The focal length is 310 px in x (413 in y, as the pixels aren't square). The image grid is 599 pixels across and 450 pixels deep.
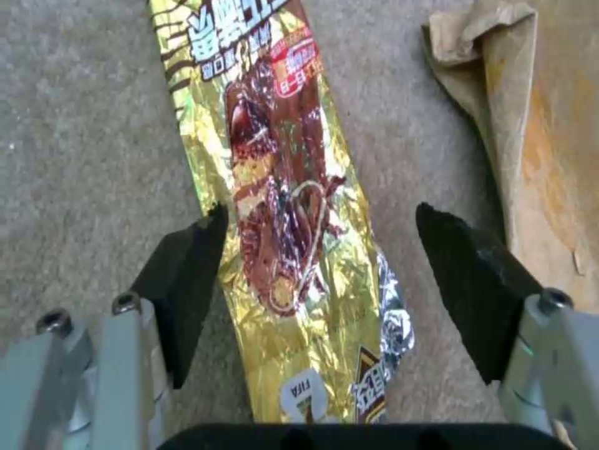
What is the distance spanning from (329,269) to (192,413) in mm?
75

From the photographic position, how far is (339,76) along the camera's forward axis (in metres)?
0.167

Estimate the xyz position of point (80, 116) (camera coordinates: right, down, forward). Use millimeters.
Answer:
(-98, -36, 134)

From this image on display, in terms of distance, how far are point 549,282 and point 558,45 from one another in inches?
3.30

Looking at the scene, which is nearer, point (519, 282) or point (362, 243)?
point (519, 282)

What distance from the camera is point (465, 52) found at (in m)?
0.164

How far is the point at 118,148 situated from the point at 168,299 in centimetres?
8.3

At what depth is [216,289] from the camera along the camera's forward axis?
0.139m

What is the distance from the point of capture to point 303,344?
128 mm

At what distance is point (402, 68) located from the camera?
178 millimetres

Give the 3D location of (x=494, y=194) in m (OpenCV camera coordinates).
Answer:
(0.115, -0.014, 0.178)

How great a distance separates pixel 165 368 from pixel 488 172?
0.606 feet

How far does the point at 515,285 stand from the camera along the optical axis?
0.083 meters

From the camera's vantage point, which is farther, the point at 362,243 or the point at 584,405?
the point at 362,243

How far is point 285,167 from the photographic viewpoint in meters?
0.137

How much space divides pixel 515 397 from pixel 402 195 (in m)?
0.095

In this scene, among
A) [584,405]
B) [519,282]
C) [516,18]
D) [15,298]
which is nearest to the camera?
[584,405]

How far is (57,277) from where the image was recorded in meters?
0.122

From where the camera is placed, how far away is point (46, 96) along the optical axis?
0.434ft

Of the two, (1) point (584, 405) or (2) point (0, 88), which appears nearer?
(1) point (584, 405)

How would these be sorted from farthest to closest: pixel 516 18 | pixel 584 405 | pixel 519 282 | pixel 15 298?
pixel 516 18 → pixel 15 298 → pixel 519 282 → pixel 584 405

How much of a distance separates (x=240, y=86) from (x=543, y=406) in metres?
0.137

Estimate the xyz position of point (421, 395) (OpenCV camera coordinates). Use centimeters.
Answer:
(6.0, 6.3, 14.8)
